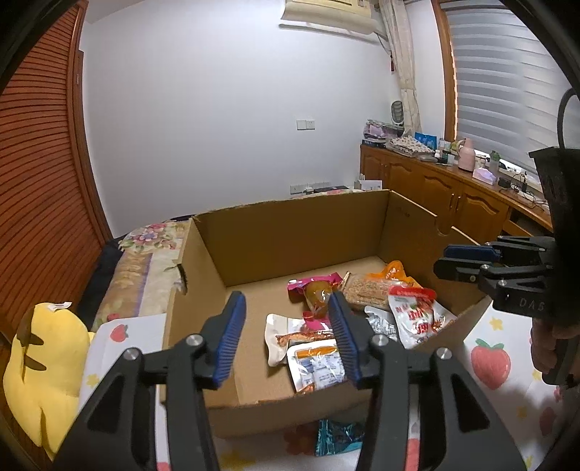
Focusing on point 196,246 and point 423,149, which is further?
point 423,149

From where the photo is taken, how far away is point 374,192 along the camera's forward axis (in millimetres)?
321

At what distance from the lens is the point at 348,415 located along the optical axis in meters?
0.16

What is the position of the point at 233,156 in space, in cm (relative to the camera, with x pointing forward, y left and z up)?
(174.6, 46.5, 71.2)

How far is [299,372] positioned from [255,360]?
56mm

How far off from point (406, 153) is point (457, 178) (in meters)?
0.51

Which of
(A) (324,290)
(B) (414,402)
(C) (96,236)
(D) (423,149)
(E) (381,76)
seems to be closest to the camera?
(B) (414,402)

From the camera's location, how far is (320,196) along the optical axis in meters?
0.30

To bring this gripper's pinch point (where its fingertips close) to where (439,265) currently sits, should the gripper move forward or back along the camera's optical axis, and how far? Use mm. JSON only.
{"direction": "forward", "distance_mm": 25}

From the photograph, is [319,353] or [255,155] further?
[255,155]

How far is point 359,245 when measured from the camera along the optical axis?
362mm

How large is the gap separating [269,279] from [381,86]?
2.38 metres

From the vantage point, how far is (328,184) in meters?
2.16

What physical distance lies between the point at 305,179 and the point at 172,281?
162.8 cm

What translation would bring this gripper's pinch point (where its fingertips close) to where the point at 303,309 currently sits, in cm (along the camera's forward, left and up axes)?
(15.7, -2.0, -5.7)

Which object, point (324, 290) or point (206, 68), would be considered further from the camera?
point (206, 68)

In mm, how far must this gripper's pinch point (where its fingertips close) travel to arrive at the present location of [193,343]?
69

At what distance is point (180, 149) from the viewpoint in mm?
1566

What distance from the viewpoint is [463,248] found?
6.31 inches

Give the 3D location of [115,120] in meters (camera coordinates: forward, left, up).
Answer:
(1.212, 1.428, 0.989)

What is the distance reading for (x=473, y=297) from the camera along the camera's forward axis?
0.624ft

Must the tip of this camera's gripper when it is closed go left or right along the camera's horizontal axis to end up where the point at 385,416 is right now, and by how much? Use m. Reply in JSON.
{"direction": "right", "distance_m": 0.026}

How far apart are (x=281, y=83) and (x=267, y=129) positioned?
437 millimetres

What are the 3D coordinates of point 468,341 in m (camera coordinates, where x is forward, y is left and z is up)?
(0.204, -0.242, -0.136)

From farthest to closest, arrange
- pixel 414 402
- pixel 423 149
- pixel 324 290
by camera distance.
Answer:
pixel 423 149, pixel 324 290, pixel 414 402

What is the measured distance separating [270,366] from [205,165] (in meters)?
1.81

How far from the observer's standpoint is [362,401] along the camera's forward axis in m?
0.16
